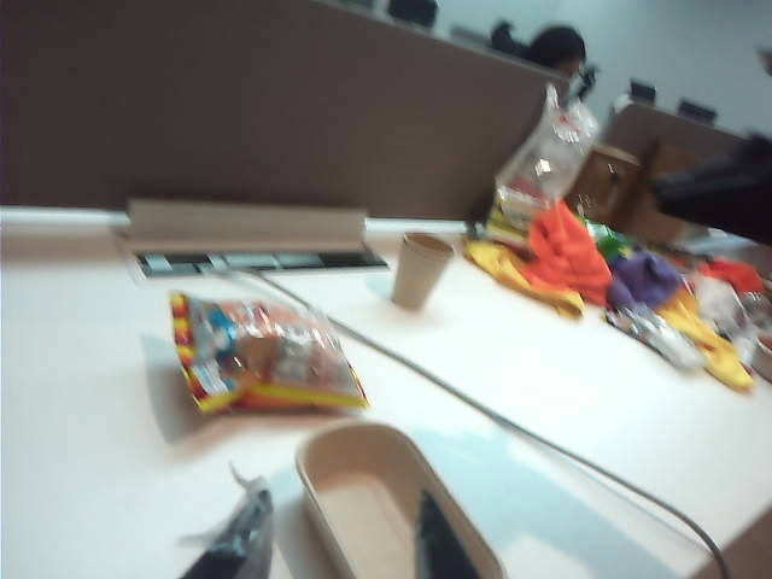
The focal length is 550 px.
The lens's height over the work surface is 365 mm.
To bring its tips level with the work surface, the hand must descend 288 mm.
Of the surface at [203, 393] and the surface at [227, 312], the surface at [227, 312] is higher.
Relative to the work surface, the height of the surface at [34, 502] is 0 mm.
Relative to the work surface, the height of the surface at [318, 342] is 70 mm.
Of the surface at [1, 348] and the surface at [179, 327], the surface at [179, 327] is higher.
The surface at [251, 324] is 83 mm above the work surface.
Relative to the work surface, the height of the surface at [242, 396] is 26 mm.
